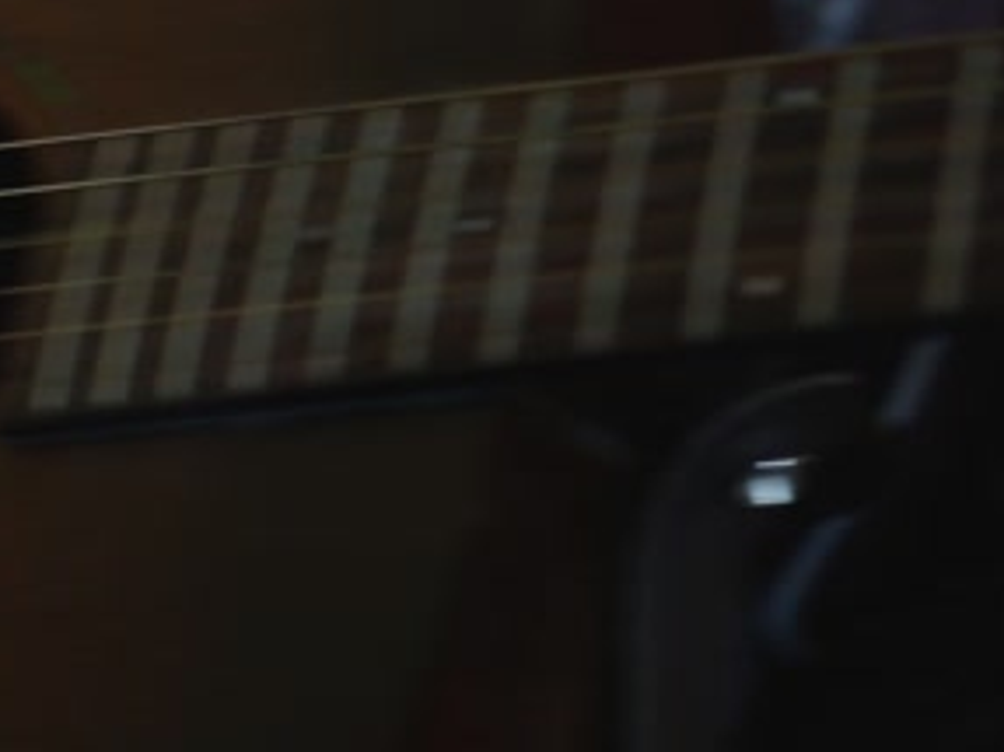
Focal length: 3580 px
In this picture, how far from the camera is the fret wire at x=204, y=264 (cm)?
62.5 cm
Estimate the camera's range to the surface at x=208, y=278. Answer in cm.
62.3 cm
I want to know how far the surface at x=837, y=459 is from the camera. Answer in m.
0.631 m
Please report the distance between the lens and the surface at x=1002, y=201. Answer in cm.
55.9 cm
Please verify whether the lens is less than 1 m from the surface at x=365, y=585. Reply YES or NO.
YES
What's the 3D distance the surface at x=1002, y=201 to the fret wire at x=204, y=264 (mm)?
141 mm
